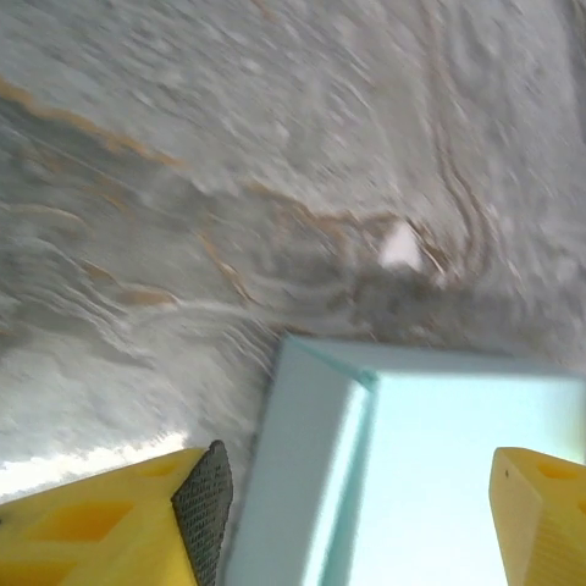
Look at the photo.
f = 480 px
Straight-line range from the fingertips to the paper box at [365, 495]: 4.1cm.
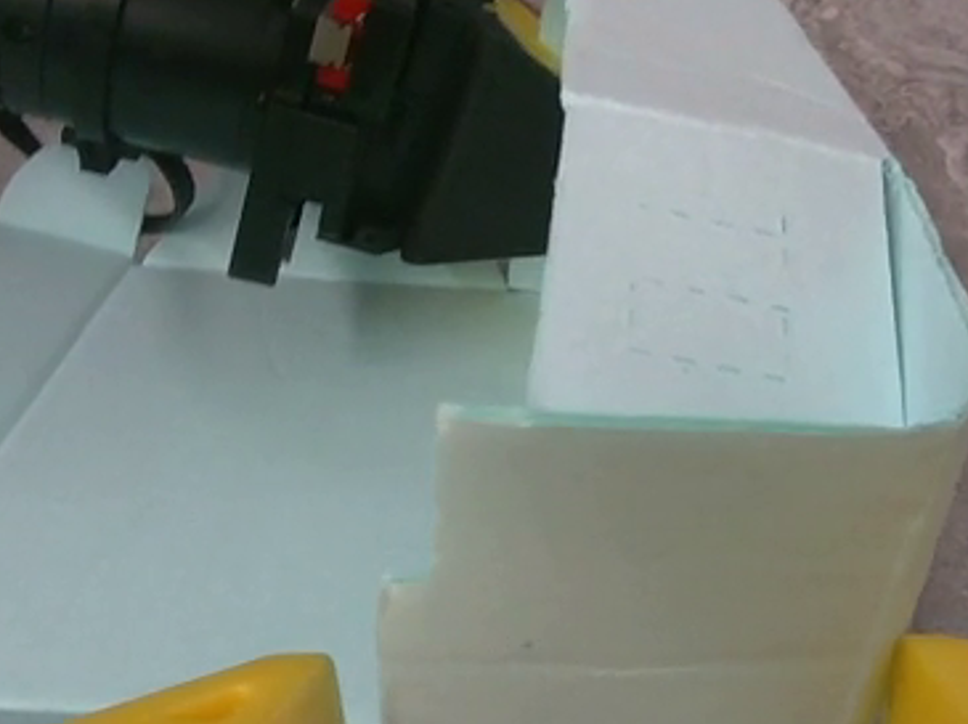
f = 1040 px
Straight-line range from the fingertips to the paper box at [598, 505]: 2.7cm.
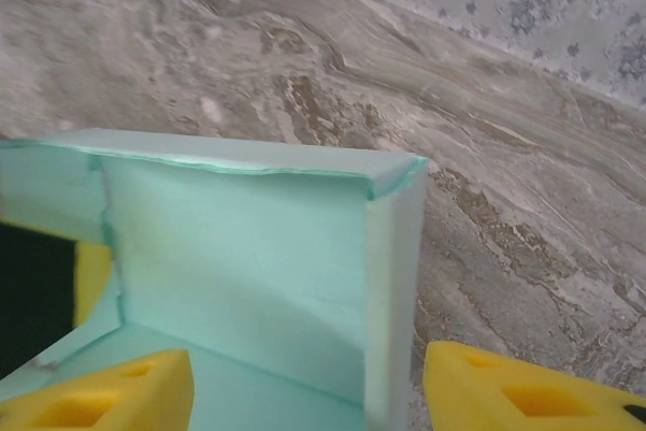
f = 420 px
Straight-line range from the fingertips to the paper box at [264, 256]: 7.3cm.
